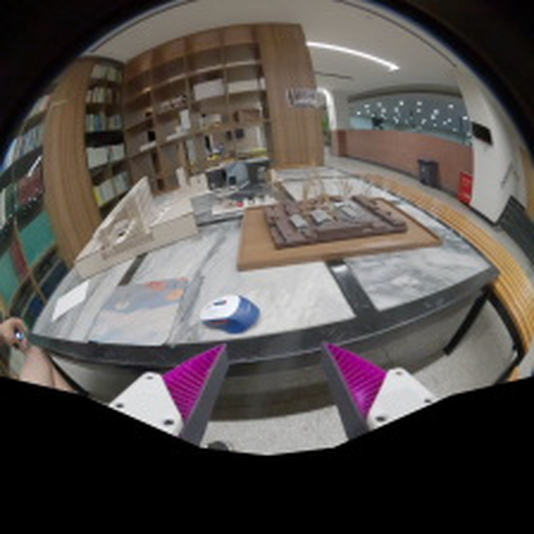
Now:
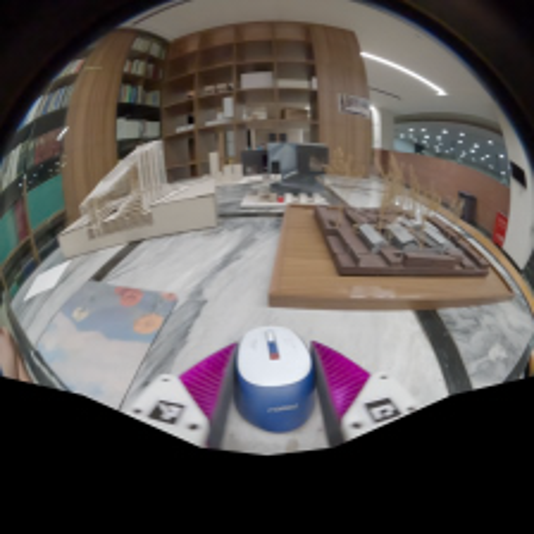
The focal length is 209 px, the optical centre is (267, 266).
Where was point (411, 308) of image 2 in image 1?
[322, 260]
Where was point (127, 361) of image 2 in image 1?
[168, 314]
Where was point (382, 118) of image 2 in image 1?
[335, 100]
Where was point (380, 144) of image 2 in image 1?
[335, 125]
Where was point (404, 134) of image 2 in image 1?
[360, 111]
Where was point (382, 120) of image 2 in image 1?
[336, 102]
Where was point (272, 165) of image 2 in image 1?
[230, 180]
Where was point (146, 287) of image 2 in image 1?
[165, 278]
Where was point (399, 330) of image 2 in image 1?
[311, 272]
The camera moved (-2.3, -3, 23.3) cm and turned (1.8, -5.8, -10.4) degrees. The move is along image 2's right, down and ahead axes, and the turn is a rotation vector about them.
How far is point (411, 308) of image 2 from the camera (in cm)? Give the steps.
In image 1: (322, 260)
Lens distortion: too large to triangulate
Estimated depth ≈ 23.4 cm
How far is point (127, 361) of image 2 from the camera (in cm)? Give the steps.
In image 1: (168, 314)
Lens distortion: too large to triangulate
Estimated depth ≈ 17.6 cm
